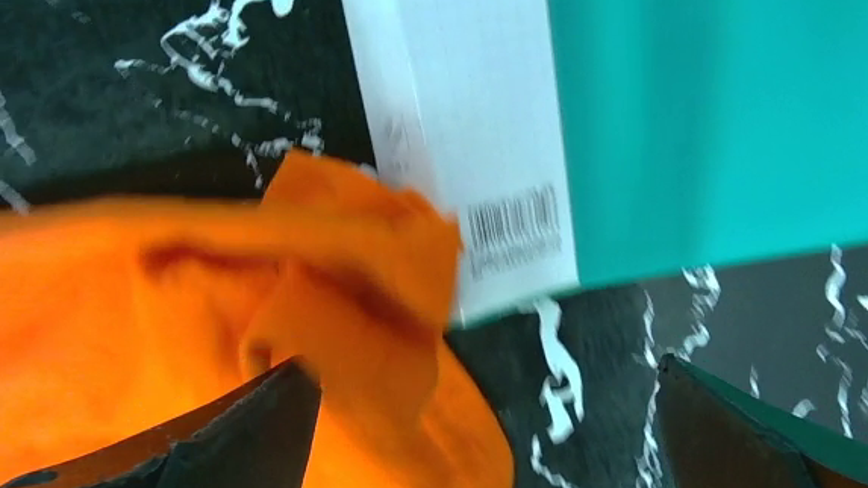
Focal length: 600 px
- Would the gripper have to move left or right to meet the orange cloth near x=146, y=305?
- Hmm, left.
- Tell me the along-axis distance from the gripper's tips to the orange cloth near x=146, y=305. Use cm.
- 1.9 centimetres ahead.
